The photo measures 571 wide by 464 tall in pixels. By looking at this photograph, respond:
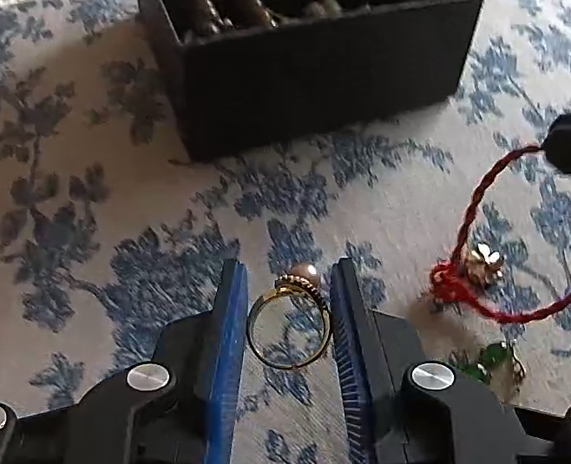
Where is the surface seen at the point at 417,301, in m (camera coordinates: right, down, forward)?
(0.044, 0.024, 0.175)

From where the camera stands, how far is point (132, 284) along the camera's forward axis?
6.90 inches

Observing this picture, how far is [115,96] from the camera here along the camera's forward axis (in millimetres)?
230

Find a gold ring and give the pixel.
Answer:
[285, 323]

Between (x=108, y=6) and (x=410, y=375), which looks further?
(x=108, y=6)

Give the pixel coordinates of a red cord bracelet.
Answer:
[474, 246]

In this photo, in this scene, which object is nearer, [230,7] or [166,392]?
[166,392]

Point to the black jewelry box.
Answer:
(305, 16)

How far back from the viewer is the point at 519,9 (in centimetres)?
29.0

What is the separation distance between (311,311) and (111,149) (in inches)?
4.18

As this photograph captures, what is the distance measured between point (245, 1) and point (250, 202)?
11.3 cm

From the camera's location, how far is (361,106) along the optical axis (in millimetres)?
215

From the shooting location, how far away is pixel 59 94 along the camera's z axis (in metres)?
0.230

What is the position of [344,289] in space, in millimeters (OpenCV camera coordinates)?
(12, 12, 110)

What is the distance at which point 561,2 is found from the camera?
303 millimetres

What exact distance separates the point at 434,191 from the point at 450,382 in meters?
0.134

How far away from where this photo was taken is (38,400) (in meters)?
0.148

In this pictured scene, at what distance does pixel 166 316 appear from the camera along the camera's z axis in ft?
0.555

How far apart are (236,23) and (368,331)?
0.197m

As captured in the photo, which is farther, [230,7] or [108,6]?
[108,6]
